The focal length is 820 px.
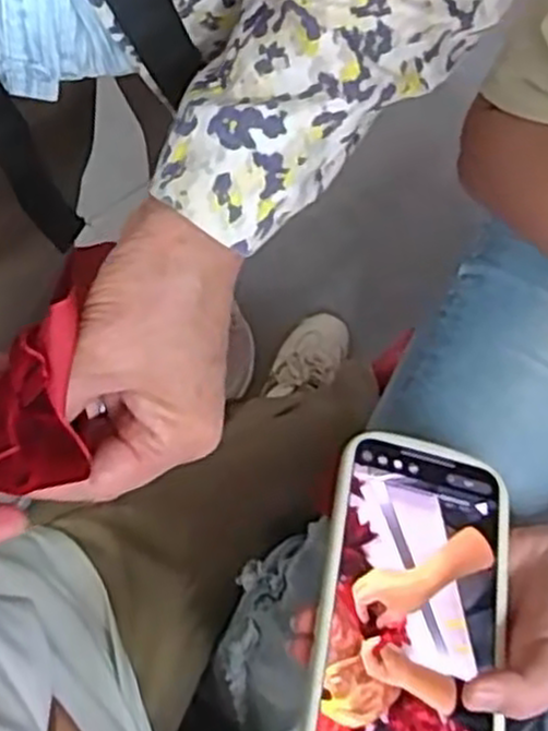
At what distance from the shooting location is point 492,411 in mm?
505

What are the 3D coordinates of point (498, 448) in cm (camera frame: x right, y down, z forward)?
(12.4, 4.3, 49.3)

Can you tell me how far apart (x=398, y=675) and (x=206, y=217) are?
0.775 feet

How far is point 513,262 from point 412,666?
0.277 metres

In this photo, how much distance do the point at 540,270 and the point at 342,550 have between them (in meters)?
0.249

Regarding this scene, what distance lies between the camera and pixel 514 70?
0.392m

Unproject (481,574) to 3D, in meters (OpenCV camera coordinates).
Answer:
(0.097, 0.096, 0.431)

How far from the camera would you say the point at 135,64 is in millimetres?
346

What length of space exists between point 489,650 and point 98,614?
266mm

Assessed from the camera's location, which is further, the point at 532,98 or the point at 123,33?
the point at 532,98

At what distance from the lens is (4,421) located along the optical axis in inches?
10.81

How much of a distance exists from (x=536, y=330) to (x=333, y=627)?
0.240 metres

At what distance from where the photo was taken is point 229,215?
11.09 inches

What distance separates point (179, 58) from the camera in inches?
13.86

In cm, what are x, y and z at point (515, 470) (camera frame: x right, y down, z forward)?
(13.2, 5.4, 49.0)

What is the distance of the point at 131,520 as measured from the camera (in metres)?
0.616

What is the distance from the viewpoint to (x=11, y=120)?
0.368 meters

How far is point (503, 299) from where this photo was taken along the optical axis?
0.552 meters

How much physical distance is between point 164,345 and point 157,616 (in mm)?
363
